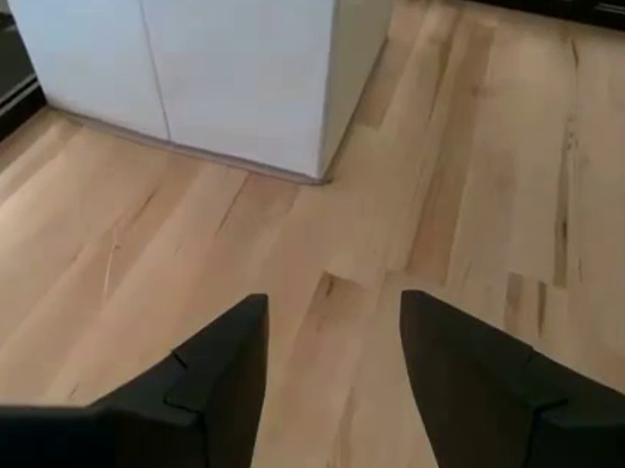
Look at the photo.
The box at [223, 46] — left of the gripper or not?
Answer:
Yes.
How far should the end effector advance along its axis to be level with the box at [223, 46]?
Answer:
The fingertips would draw level with the box at [223, 46] after a forward move of 0.269 meters.
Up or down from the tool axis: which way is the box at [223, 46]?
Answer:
In the gripper's frame, pointing straight at the box at [223, 46] requires the gripper to move up.
